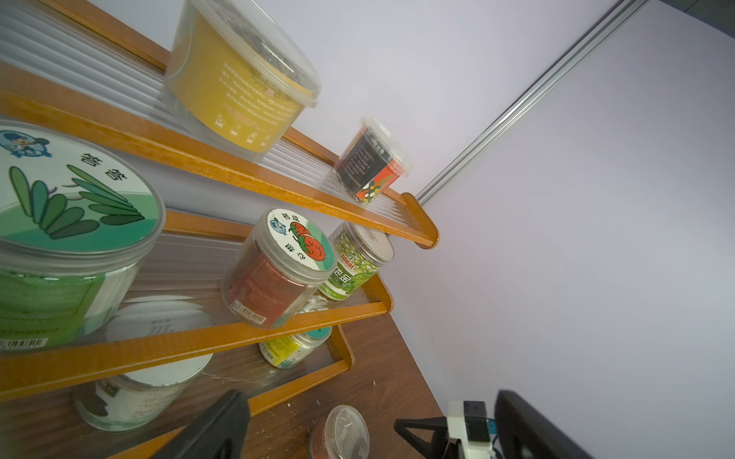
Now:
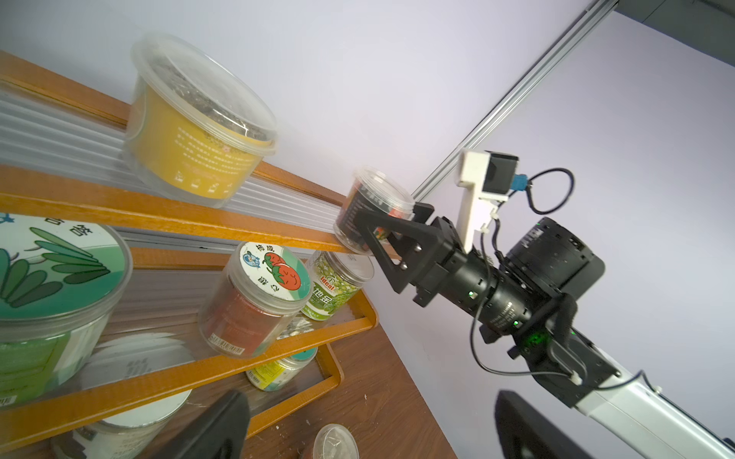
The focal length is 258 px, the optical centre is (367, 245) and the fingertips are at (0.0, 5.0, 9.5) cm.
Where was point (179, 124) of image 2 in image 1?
[225, 60]
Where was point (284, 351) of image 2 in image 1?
[303, 325]
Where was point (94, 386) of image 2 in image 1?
[122, 339]
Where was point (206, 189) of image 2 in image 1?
[245, 138]
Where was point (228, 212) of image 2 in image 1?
[263, 168]
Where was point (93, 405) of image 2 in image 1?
[121, 357]
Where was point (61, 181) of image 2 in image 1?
[106, 107]
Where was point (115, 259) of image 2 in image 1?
[149, 207]
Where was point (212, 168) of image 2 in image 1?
[253, 113]
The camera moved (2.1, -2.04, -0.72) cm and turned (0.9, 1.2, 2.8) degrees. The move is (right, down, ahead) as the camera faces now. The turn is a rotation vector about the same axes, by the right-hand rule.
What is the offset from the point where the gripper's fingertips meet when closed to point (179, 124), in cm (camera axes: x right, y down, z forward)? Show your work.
Match in image 1: (225, 60)
Lens distortion: small
Corrected for the turn = (225, 60) rotated by (-0.9, -1.2, -2.8) degrees = (211, 71)
Disparity in y = 71 - 124 = -53 px
Pixels from centre = 71 - 245 = -174 px
Depth = (focal length * move down - pixels from centre * move ahead) / disparity = (258 * (-2.04) - (-174) * (-0.72)) / (-53) = (-526.32 - 125.28) / (-53) = -651.6 / (-53) = 12.3 cm
Right of the camera ~ -9.0 cm
Down from the camera ~ -5.4 cm
Offset = (right, down, depth) - fingertips = (-9.0, -5.4, 12.3) - (0.0, 5.0, 9.5) = (-9.0, -10.4, 2.8) cm
Between the fingers? no
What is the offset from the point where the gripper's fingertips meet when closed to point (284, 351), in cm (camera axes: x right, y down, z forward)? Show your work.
Match in image 1: (303, 325)
Lens distortion: small, but non-square pixels can throw off triangulation
Depth ~ 30.3 cm
Right of the camera ~ -9.8 cm
Down from the camera ~ 11.5 cm
Offset = (right, down, depth) - fingertips = (-9.8, 11.5, 30.3) - (0.0, 5.0, 9.5) = (-9.8, 6.5, 20.8) cm
Between the fingers? no
